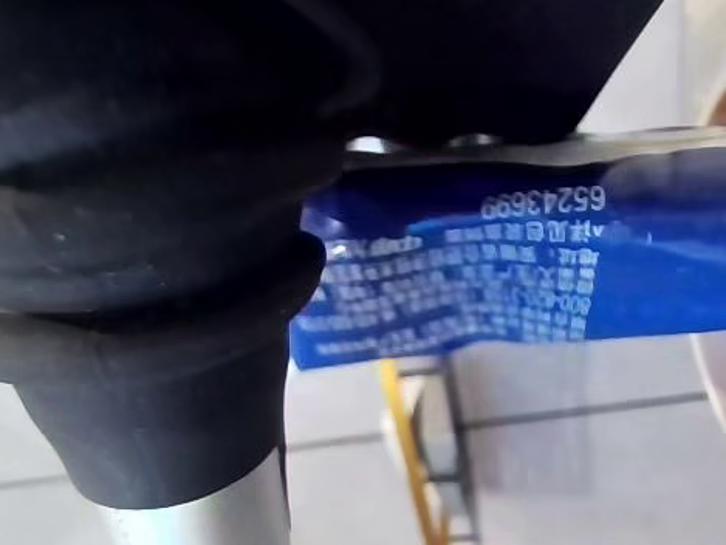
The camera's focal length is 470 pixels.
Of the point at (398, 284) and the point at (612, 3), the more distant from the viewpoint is the point at (398, 284).
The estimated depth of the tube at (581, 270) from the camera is 3.8 inches.
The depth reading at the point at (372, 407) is 20.5 inches.
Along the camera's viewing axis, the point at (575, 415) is 18.6 inches out.
